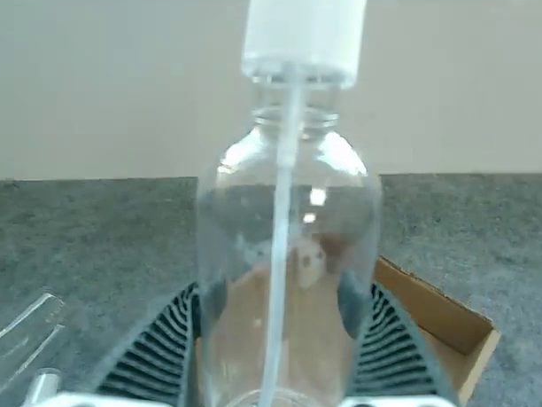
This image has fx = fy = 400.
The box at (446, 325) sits eleven inches from the camera.
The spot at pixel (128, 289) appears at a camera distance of thirteen inches.
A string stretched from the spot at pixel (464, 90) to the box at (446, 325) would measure nine inches.
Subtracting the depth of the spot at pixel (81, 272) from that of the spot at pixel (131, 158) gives three inches.
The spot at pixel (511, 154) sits seventeen inches from the camera.
